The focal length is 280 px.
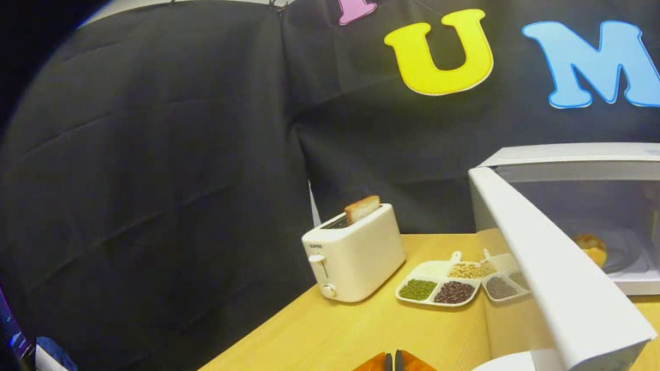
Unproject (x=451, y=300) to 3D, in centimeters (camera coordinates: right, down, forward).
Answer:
(20.0, 21.8, 40.1)

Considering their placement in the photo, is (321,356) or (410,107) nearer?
(321,356)

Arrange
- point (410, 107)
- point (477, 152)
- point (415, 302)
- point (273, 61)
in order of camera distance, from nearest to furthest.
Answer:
point (415, 302)
point (477, 152)
point (410, 107)
point (273, 61)

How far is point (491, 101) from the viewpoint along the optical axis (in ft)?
2.02

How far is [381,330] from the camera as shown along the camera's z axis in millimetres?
390

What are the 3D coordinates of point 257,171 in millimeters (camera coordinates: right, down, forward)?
(-242, -60, 920)

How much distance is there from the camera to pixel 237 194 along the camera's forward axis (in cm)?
86.3

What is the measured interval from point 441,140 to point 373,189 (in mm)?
284

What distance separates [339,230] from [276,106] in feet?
2.22

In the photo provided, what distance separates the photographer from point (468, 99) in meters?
0.66

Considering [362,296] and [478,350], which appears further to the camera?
[362,296]

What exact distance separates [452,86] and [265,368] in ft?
2.77

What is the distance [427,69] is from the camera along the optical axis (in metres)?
0.71

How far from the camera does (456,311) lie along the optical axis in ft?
1.23

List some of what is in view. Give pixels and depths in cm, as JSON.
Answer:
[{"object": "desk", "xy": [320, 345], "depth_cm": 38.9}]

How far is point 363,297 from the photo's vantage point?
499mm

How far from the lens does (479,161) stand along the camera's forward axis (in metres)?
0.67

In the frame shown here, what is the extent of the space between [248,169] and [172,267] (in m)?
0.42
